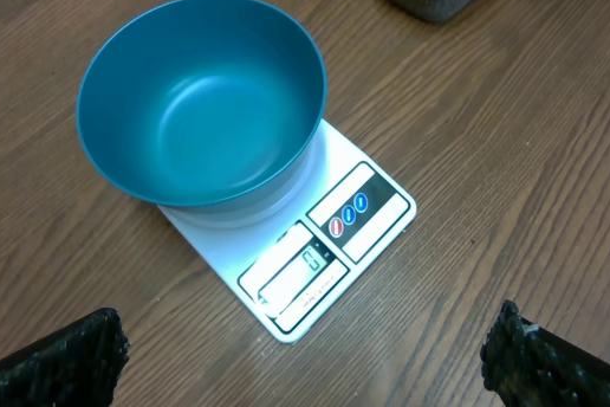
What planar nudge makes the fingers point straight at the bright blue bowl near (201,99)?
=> 9.4 cm to the left, then 0.2 cm up
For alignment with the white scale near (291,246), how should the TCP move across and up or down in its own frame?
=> 1.6 cm to the left, then 9.4 cm down
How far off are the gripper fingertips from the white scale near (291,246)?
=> 20.1 cm
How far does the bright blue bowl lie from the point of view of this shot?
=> 32.4 cm
